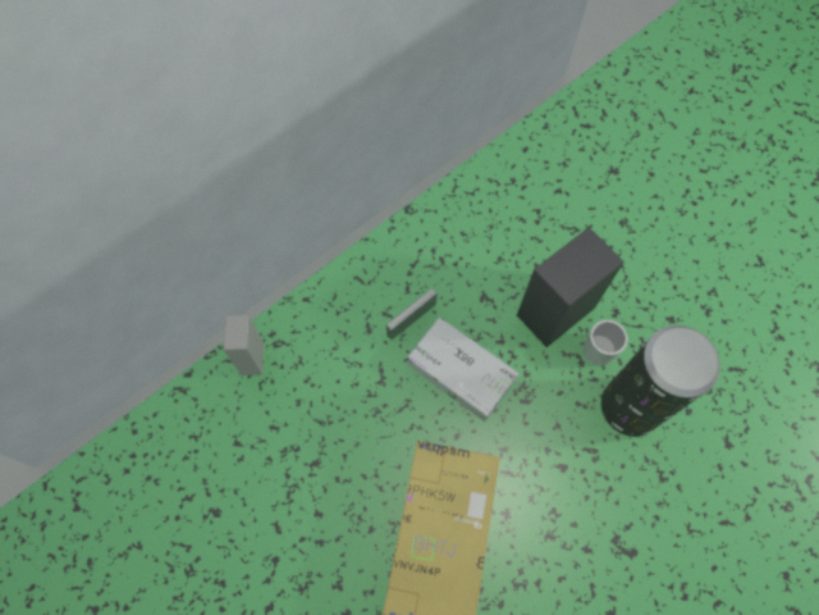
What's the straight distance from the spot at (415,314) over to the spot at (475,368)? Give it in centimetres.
~7.1 cm
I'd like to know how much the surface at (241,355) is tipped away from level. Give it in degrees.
~89 degrees
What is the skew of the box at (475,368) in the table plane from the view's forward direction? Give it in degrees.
~54 degrees
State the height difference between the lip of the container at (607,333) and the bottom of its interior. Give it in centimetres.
~3.2 cm
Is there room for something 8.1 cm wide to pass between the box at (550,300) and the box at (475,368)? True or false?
False
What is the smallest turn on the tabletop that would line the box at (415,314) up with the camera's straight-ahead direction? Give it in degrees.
~48 degrees
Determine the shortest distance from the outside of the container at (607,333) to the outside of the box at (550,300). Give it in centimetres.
~1.5 cm
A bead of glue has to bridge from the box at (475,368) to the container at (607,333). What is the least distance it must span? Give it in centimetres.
~6.5 cm
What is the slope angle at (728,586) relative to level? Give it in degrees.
~0 degrees
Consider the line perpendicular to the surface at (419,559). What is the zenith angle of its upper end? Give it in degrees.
~0 degrees
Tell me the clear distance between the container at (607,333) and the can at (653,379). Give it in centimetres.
~1.4 cm
